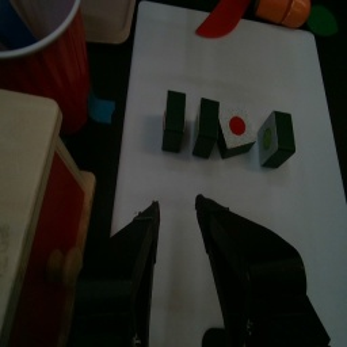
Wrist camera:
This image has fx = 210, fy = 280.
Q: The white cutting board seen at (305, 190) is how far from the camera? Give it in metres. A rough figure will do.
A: 0.23 metres
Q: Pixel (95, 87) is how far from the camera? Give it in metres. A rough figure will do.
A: 0.24 metres
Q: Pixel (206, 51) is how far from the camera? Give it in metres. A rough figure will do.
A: 0.27 metres
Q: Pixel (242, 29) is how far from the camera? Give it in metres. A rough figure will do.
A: 0.29 metres
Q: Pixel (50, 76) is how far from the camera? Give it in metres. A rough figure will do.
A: 0.16 metres
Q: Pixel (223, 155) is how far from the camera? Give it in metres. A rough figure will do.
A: 0.23 metres
